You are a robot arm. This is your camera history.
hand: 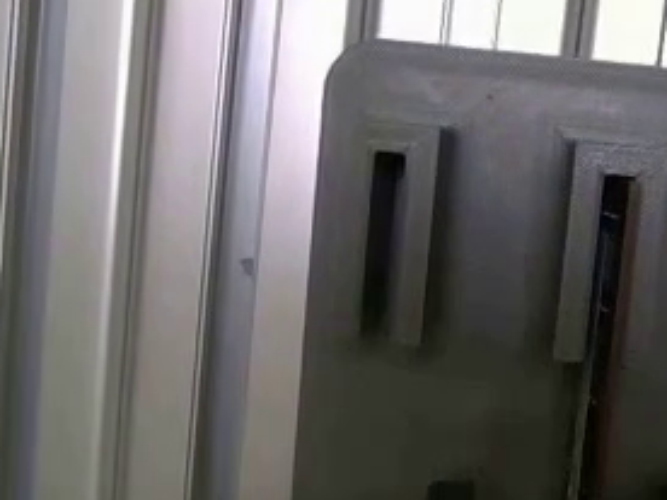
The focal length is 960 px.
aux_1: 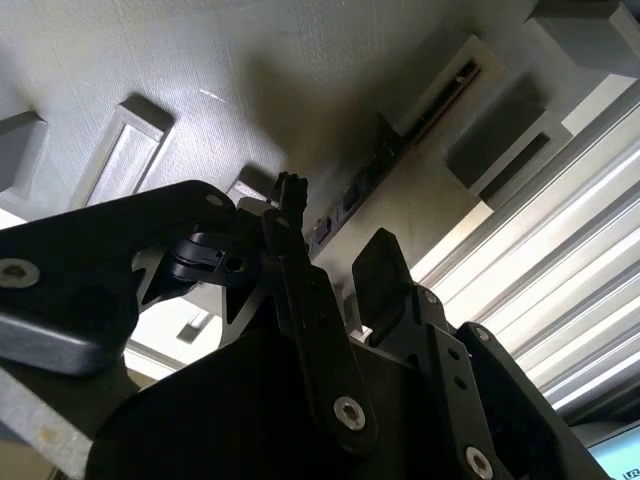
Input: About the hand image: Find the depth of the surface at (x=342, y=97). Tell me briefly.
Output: Estimated at 16.9 cm.
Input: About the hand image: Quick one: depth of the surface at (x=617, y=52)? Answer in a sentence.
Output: It's about 16.8 cm away.
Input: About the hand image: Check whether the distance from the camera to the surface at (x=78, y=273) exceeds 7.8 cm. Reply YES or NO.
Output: YES.
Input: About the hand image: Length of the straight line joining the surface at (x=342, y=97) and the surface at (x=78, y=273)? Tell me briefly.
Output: Around 6.3 cm.
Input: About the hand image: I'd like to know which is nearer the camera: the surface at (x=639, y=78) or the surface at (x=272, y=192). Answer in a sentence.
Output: The surface at (x=639, y=78) sits closer.
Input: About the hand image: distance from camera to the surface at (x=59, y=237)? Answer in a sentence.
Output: The camera is 19.2 cm from the surface at (x=59, y=237).
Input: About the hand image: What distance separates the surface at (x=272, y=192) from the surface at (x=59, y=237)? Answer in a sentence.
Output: It's about 4.2 cm.
